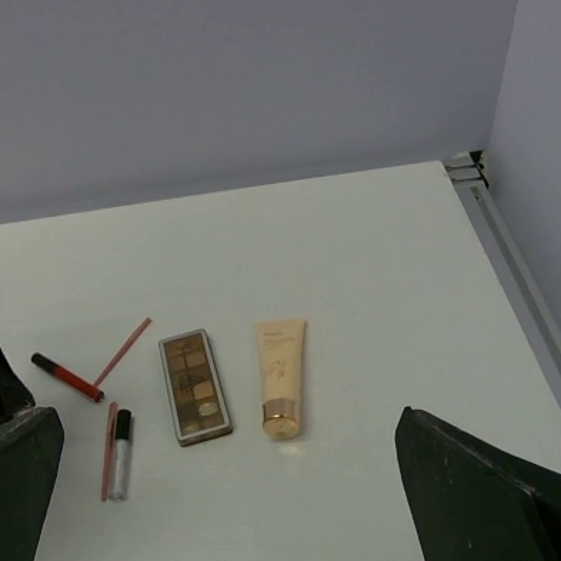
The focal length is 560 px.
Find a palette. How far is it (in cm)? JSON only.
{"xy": [193, 384], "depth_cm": 55.2}
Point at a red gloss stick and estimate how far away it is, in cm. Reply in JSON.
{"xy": [44, 363], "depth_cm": 59.9}
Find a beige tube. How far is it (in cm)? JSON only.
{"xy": [279, 336], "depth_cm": 56.5}
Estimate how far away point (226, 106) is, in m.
0.710
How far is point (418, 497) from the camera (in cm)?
13.0
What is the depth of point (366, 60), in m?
0.666
